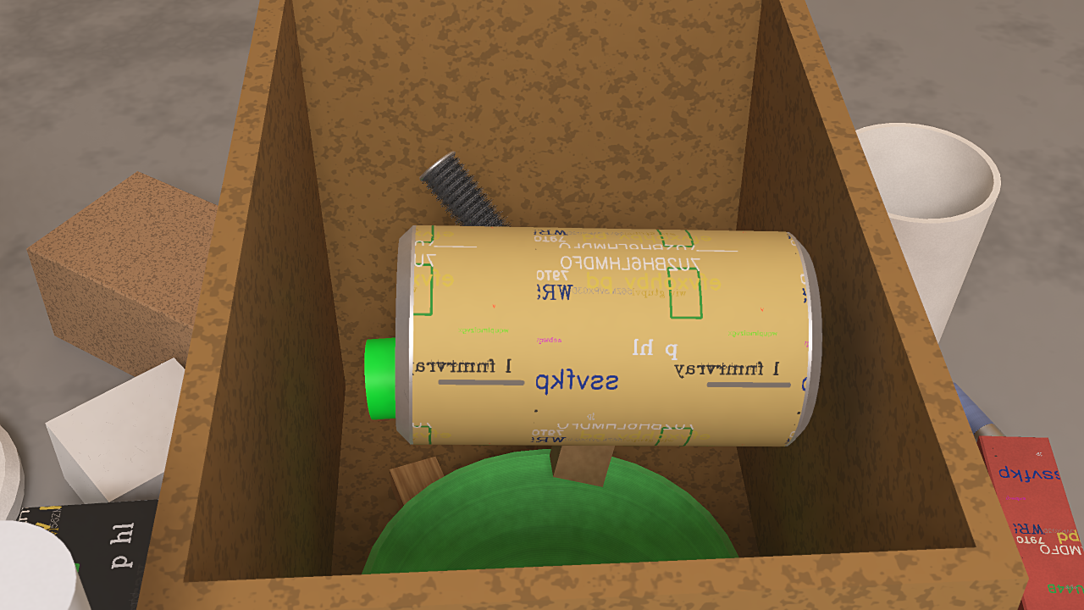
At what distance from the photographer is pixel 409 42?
0.54m

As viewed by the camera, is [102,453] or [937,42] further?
[937,42]

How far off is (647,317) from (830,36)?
57.5 cm

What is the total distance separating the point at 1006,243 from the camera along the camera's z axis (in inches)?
29.54

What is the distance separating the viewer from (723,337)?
0.39m

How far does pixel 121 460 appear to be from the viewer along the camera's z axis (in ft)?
1.93

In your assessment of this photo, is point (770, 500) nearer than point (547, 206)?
Yes

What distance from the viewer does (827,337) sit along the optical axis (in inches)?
17.87

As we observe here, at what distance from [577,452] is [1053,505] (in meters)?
0.18

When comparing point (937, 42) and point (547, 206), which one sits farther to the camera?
point (937, 42)

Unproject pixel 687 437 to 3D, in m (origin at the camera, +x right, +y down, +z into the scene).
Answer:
(0.043, 0.039, 0.409)

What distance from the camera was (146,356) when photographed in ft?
2.15

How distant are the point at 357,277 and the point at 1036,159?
0.42 m

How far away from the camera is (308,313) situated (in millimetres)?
543

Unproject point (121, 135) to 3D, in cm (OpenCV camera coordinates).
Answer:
(-25.2, -10.1, 83.0)

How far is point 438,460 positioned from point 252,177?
0.23 m

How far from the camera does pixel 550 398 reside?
15.47 inches
